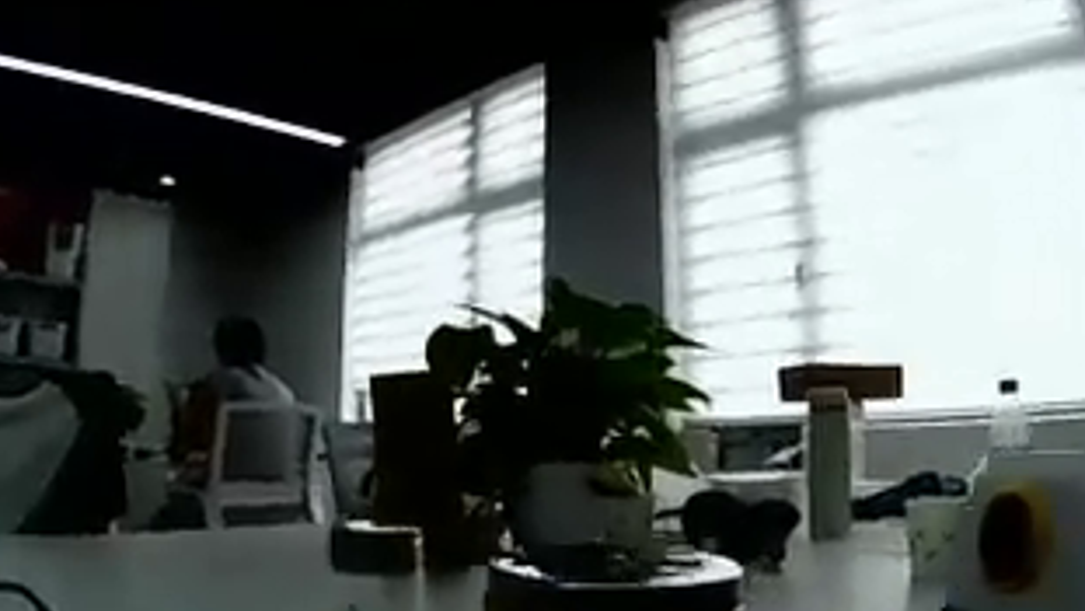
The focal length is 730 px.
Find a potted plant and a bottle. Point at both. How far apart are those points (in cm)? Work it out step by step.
Potted plant: pixel (570, 396), depth ≈ 92.6 cm
Bottle: pixel (1013, 431), depth ≈ 93.8 cm
Gap across the image ≈ 63.5 cm
Depth gap = 93.8 − 92.6 = 1.2 cm
Total distance = √(gap across the image² + depth gap²) = √(63.5² + 1.2²) = 63.5 cm
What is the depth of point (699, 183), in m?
2.791
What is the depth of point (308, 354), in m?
4.392
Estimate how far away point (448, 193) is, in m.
3.765
